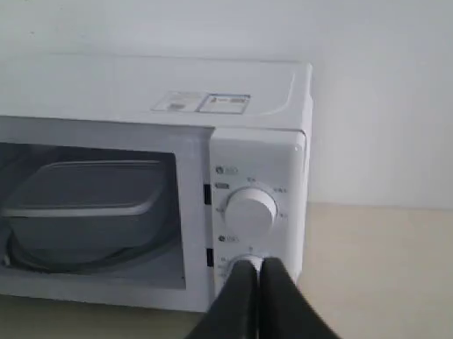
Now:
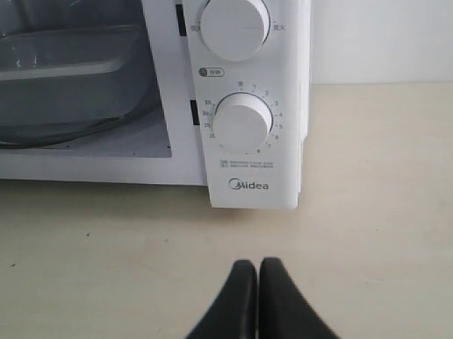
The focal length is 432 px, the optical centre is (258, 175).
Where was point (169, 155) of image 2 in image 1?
[184, 286]
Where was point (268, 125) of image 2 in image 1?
hidden
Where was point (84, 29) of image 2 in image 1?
[112, 159]
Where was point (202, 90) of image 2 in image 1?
[219, 250]
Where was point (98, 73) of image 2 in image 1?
[128, 213]
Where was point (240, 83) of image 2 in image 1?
[251, 248]
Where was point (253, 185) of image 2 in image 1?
hidden
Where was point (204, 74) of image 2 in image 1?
[223, 239]
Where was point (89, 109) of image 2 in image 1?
[116, 239]
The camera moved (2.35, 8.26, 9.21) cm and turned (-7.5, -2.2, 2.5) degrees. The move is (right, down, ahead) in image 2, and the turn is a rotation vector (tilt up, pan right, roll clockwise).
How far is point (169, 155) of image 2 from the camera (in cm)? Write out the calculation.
In image 1: (184, 286)
Lens distortion: small
With the camera's turn undone = (184, 286) rotated by (7.5, 2.2, -2.5) degrees = (206, 230)
Parallax in y = 230 − 155 = 75 px
Pixels from centre = 230 − 175 = 55 px
Depth = (focal length × move down − pixels from centre × move ahead) ÷ parallax = (432 × 8.26 − 55 × 9.21) ÷ 75 = (3568.32 − 506.55) ÷ 75 = 3061.77 ÷ 75 = 40.8 cm
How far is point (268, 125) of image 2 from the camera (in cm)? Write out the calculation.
In image 1: hidden, so can't triangulate
Depth by eye ≈ 32.1 cm
